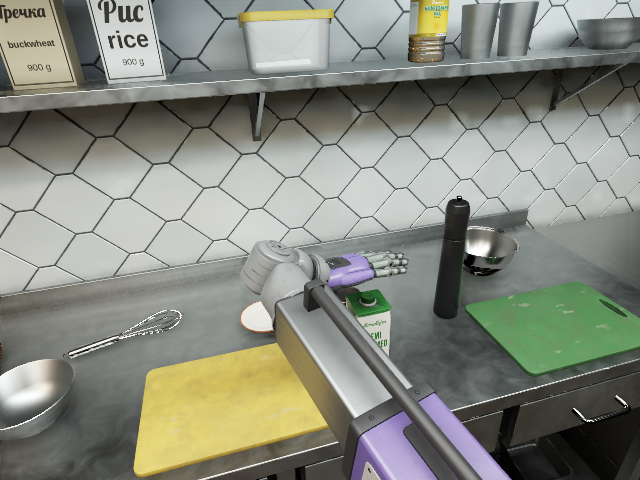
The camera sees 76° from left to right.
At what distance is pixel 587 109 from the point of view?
1411 millimetres

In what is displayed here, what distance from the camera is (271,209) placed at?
4.140ft

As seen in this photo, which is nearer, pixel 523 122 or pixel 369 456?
pixel 369 456

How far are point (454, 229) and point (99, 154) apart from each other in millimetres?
914

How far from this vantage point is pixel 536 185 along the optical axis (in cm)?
149.6

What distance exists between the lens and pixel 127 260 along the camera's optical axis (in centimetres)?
121.1

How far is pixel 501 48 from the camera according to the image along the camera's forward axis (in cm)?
106.4

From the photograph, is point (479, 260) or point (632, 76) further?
point (632, 76)

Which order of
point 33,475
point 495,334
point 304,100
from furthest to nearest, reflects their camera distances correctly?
point 304,100, point 495,334, point 33,475

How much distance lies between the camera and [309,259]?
62.1 centimetres

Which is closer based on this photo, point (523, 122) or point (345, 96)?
point (345, 96)

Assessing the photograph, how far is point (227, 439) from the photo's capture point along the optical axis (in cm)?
76.5

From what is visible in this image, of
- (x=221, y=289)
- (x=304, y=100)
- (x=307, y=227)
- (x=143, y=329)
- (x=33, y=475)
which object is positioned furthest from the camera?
(x=307, y=227)

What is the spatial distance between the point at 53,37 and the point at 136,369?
28.09 inches

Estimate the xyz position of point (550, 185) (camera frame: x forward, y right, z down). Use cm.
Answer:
(151.3, 84.9, -20.1)

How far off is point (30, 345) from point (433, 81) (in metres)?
1.315

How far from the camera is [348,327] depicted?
0.424 metres

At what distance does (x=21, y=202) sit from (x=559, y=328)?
4.580ft

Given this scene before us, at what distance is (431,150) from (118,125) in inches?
35.98

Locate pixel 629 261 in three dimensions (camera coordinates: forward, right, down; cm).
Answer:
(133.5, 100.5, 7.0)

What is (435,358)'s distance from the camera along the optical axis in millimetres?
943

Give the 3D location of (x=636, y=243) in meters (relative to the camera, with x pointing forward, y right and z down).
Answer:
(1.438, 1.107, 0.012)

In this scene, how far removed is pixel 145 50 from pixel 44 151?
419mm
